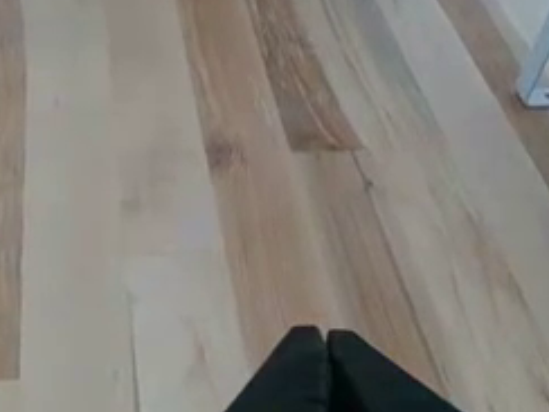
From where this photo was taken, how far away is pixel 532,219?
=> 0.360 meters.
Find the distance between pixel 500,73 and the camera.
=> 0.443 meters.
Which is nearer in depth, pixel 473,196 or pixel 138,329?
=> Pixel 138,329.
Is pixel 190,226 nearer than 0.16 meters to the camera or not? Yes or no?
=> No.
which is nearer, pixel 68,266 or pixel 124,64
=> Pixel 68,266.
